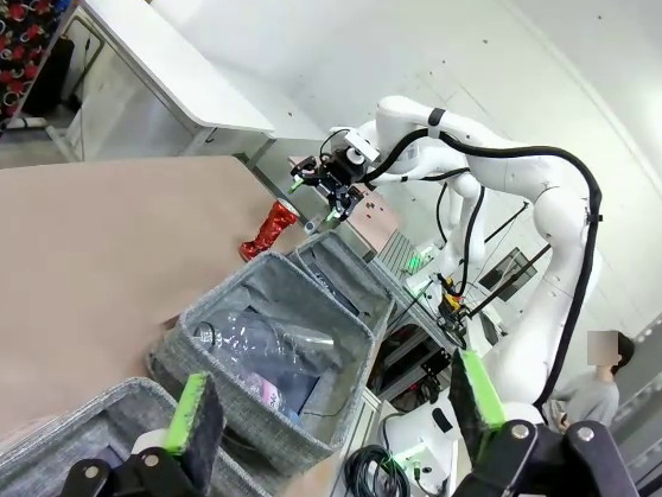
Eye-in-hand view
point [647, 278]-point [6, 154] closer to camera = point [6, 154]
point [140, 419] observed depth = 1 foot
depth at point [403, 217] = 10 feet
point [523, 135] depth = 10 feet
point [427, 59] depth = 10 feet
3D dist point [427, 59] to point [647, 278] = 8 feet
